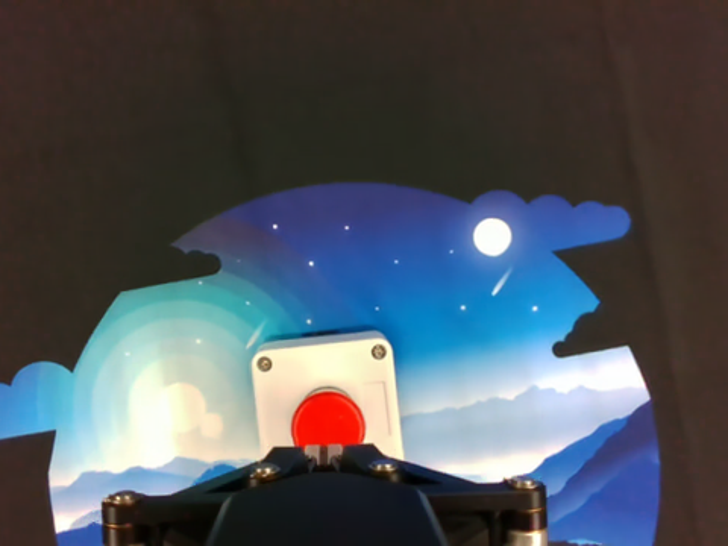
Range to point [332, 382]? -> Roughly 33.7 centimeters.
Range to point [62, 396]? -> Roughly 39.3 centimeters.
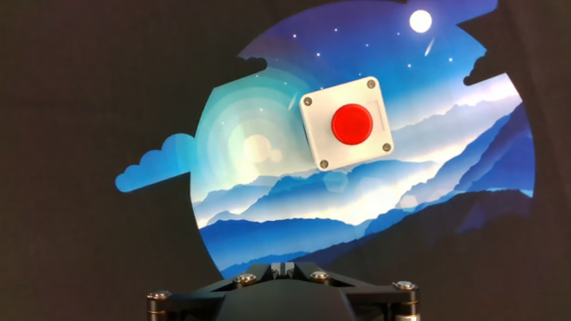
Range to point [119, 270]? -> Roughly 44.2 centimeters.
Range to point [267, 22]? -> Roughly 42.4 centimeters.
